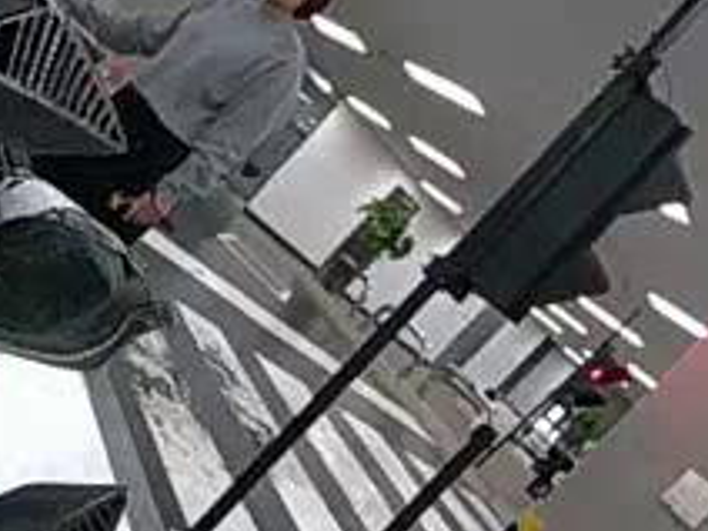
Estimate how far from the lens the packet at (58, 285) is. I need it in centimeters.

Roughly 22.1 cm

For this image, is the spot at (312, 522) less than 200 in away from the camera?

Yes

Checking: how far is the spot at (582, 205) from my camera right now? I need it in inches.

Roughly 76.7 in

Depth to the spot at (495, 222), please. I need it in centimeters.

Roughly 199.8 cm

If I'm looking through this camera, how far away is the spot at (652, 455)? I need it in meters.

Roughly 2.121 m

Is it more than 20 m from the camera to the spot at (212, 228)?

No

